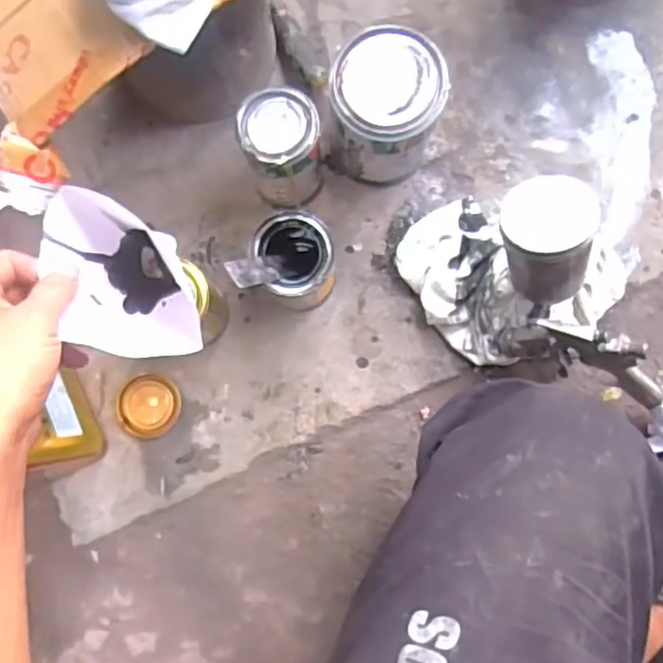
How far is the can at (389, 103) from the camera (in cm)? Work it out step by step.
Endpoints: (387, 24), (387, 183)
True size ≈ 15.8 cm
Size in the image = 183 - 24 = 159 px
Focal length ≈ 630 px
Distance = focal length × true size / size in the image = 630 × 15.8 / 159 = 62.6 cm
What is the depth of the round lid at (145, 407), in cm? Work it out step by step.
Endpoints: (149, 374), (149, 439)
True size ≈ 6.8 cm
Size in the image = 439 - 374 = 65 px
Distance = focal length × true size / size in the image = 630 × 6.8 / 65 = 65.9 cm
